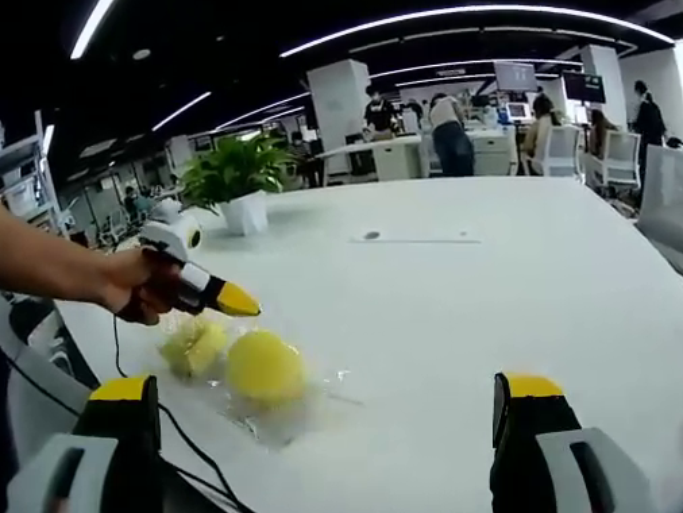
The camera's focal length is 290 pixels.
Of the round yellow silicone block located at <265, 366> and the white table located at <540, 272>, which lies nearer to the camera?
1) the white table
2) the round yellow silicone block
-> 2
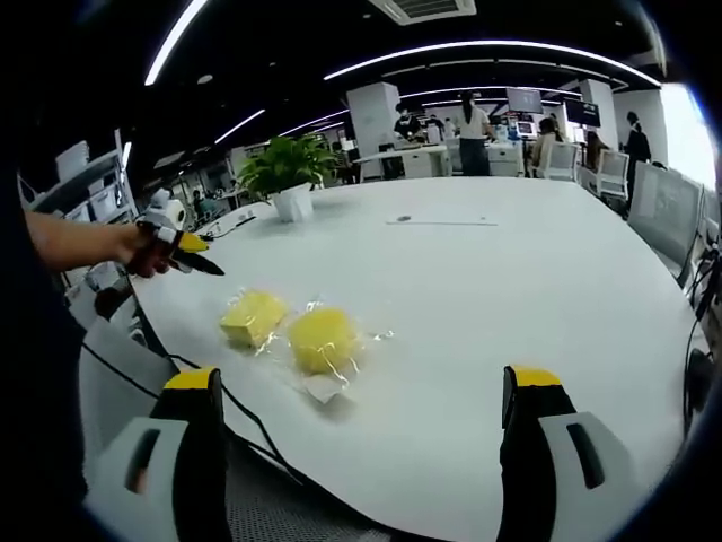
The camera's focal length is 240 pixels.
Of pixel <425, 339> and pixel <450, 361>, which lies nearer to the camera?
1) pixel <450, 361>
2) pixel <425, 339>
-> 1
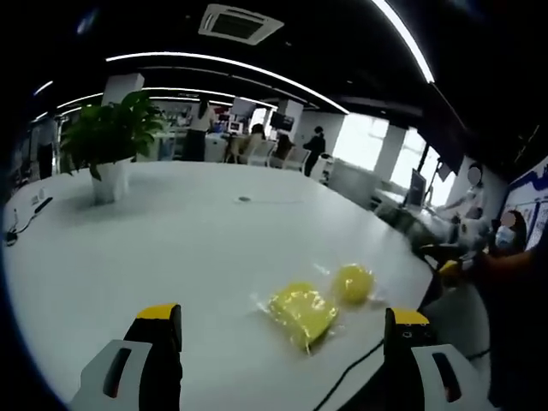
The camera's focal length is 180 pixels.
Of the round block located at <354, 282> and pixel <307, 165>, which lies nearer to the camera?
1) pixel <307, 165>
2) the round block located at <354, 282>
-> 2
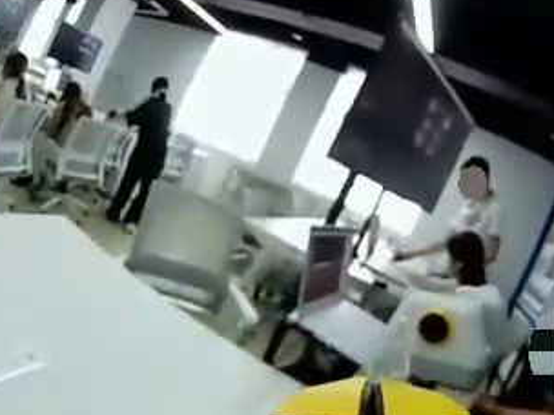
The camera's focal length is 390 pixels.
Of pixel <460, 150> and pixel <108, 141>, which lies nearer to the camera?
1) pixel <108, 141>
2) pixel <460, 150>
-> 2
